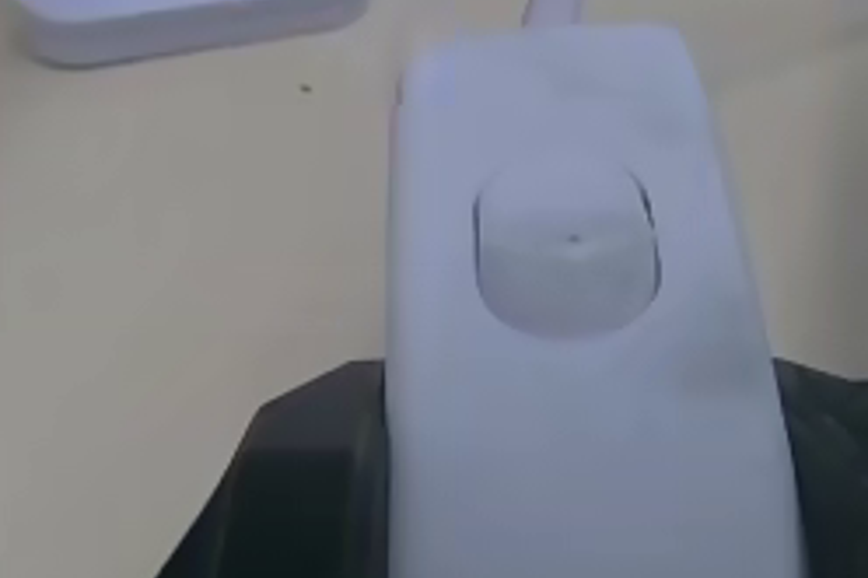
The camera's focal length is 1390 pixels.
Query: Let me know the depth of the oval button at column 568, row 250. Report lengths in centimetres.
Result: 8.7 centimetres
